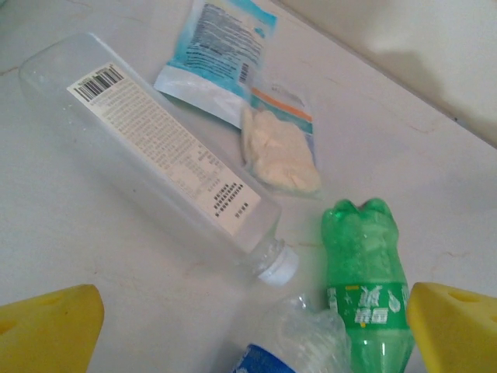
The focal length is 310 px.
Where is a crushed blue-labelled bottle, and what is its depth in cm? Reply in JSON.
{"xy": [299, 342], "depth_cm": 17.9}
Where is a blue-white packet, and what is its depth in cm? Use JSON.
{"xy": [218, 58], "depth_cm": 27.9}
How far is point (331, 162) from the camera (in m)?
0.319
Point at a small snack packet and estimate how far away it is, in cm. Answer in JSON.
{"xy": [279, 143], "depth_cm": 28.1}
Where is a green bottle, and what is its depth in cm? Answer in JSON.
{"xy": [365, 272], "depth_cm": 22.1}
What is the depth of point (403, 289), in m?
0.219
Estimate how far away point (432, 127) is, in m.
0.435
